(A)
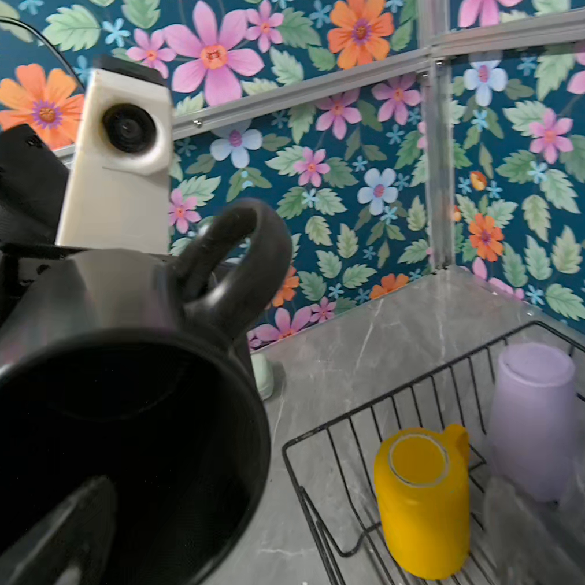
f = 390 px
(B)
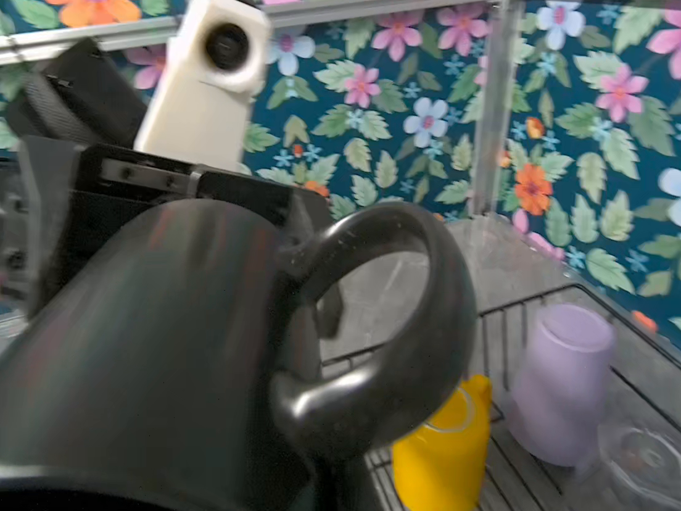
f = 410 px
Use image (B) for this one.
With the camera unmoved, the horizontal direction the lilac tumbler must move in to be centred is left.
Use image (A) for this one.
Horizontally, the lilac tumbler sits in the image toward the right.
